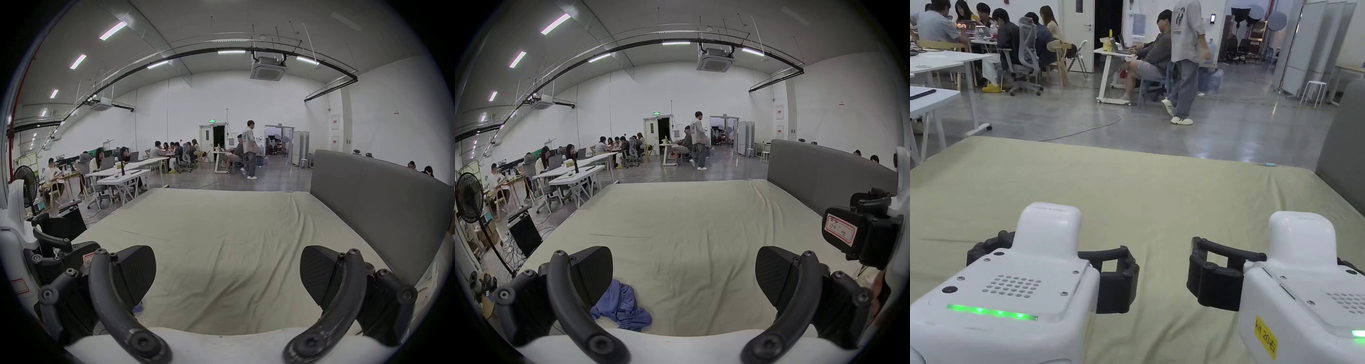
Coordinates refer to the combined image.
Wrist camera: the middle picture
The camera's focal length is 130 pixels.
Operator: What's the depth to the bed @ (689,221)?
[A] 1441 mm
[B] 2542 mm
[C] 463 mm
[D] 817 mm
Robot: D
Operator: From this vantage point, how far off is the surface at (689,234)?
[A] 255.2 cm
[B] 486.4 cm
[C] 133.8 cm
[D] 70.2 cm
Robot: D
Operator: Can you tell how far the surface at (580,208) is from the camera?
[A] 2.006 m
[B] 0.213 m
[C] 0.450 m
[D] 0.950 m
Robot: D
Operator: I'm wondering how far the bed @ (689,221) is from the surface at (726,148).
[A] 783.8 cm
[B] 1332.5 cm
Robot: A
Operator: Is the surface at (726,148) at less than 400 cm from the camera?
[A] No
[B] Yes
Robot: A
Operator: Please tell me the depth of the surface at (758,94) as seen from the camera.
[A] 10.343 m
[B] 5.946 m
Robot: B
